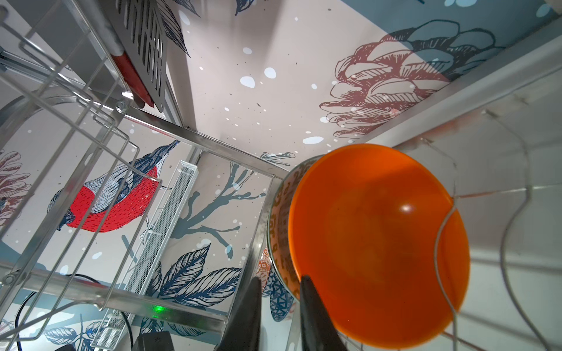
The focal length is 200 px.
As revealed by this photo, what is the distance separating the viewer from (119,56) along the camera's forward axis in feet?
0.561

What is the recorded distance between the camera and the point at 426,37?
0.743ft

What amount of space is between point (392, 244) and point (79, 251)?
788mm

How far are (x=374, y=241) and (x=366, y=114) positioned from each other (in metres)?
0.278

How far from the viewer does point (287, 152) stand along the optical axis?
60.8cm

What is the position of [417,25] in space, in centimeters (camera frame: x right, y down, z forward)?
(15.4, -15.5, 22.1)

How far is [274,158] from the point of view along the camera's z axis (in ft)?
2.247

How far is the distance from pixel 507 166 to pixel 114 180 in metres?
0.837

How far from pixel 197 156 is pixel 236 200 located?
0.194 metres

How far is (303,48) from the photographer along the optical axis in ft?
0.964

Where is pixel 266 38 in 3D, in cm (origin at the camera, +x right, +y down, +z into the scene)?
(-2.1, -19.2, 30.1)

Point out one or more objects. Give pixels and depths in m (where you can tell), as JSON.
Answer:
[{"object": "blue triangle-patterned bowl", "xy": [278, 299]}, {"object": "grey-green-rimmed bowl", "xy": [281, 218], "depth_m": 0.146}, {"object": "plain bright orange bowl", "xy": [376, 240], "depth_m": 0.142}]

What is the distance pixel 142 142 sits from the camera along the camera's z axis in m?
0.659

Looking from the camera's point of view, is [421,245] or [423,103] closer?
[421,245]

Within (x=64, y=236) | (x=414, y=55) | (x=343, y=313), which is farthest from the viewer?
(x=64, y=236)

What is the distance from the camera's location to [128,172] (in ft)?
2.033

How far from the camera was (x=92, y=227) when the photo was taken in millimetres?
576

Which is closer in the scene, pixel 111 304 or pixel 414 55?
pixel 111 304
